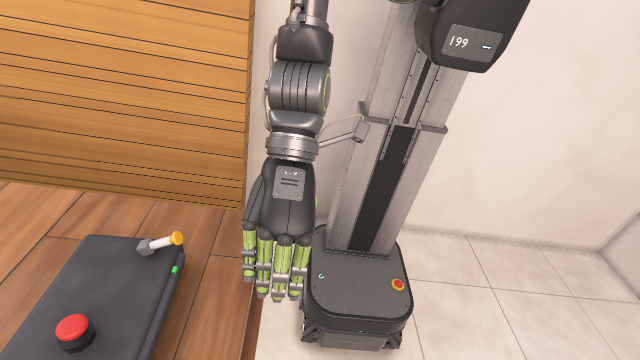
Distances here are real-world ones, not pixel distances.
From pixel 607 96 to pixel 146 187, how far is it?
1996 millimetres

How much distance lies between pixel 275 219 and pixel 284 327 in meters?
1.034

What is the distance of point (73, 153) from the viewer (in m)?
1.291

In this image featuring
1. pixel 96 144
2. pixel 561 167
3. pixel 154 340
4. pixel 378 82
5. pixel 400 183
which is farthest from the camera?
pixel 561 167

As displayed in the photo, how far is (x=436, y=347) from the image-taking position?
127.9cm

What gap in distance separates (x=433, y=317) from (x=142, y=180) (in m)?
1.384

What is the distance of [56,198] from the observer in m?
0.579

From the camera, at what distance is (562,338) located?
1416mm

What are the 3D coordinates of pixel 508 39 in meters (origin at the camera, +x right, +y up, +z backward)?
(0.367, 0.274, -0.625)

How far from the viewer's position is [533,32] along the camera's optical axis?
1.188m

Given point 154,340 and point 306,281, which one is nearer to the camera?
point 154,340

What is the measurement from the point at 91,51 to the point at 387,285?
1290 mm

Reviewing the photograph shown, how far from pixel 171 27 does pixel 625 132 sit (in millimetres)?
1912

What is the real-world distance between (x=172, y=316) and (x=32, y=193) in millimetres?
376

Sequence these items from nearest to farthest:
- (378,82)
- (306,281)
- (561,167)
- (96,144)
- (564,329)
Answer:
(378,82), (306,281), (96,144), (564,329), (561,167)

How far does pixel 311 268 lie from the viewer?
46.36 inches

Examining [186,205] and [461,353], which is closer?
[186,205]

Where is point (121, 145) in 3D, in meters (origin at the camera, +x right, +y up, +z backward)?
(-0.785, 0.137, -1.269)

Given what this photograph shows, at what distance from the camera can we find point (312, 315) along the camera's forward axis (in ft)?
3.588

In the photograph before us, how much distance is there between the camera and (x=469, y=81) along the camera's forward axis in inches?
51.17

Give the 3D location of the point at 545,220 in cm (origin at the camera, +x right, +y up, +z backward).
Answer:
(125.0, -22.5, -177.8)

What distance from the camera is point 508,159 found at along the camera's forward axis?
153.1 centimetres

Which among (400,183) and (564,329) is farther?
(564,329)
